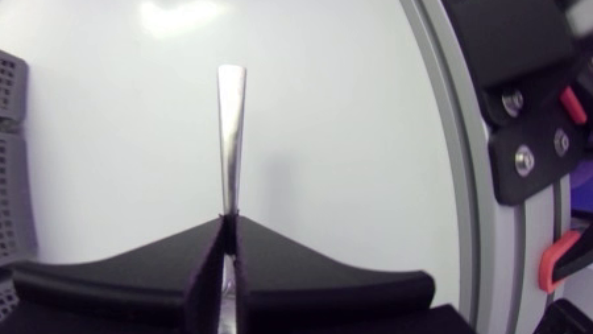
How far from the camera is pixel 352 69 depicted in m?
0.160

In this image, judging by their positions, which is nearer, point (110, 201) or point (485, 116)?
point (485, 116)

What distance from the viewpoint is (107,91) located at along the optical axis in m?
0.151

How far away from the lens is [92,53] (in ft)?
0.492

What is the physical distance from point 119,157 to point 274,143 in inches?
3.60

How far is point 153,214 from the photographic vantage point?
15.4 cm

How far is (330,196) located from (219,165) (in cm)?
6.2

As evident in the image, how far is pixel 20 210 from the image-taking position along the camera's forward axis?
0.134 meters

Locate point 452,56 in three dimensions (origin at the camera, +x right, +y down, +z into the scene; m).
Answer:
(0.084, -0.054, 0.133)

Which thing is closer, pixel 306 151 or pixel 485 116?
pixel 485 116

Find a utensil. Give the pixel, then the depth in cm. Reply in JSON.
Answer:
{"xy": [231, 141], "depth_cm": 10.9}

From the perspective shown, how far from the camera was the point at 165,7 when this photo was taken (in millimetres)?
153

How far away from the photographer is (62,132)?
0.149m

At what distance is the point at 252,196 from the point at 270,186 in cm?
1.1

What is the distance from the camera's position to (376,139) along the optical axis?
0.161m

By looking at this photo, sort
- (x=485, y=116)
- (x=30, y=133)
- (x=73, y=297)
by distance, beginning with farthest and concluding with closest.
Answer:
(x=30, y=133) > (x=485, y=116) > (x=73, y=297)

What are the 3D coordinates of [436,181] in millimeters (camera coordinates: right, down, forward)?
(84, 10, 164)
